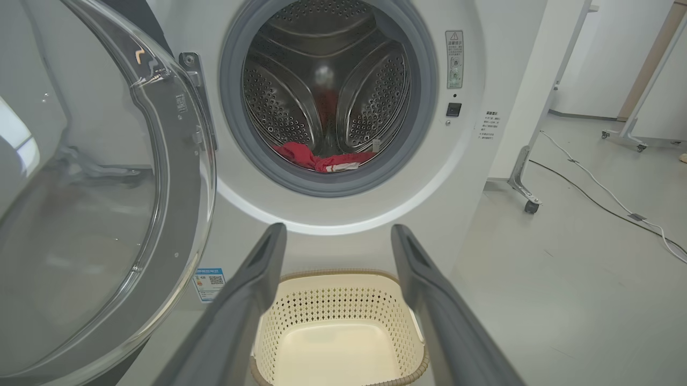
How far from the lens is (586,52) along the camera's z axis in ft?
6.690

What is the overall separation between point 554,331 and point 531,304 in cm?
7.5

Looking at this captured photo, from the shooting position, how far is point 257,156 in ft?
1.357

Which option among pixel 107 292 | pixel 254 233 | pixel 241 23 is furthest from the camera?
pixel 254 233

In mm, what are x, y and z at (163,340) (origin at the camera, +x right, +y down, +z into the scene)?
(-360, 303, 503)

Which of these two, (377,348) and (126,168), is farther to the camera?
(377,348)

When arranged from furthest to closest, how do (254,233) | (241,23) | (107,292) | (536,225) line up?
(536,225)
(254,233)
(241,23)
(107,292)

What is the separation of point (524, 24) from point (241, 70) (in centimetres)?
38.1

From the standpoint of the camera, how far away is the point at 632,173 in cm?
142.8

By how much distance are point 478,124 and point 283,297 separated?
0.457 meters

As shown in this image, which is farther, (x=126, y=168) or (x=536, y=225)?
(x=536, y=225)

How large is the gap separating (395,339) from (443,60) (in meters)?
0.492

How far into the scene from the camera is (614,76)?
211.2 cm

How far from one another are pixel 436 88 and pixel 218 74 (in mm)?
311

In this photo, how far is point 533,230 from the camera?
0.911 m

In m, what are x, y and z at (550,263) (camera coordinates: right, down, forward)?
(0.621, 0.230, 0.779)

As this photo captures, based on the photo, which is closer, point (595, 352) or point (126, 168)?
point (126, 168)

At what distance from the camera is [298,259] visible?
510 mm

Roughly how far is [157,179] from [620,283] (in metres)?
1.127

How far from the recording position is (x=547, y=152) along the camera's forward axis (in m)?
1.591

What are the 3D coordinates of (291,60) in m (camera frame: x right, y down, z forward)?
(-0.138, -0.325, 0.666)

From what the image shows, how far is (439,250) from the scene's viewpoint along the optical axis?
0.540 m

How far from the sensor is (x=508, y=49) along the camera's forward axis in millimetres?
350
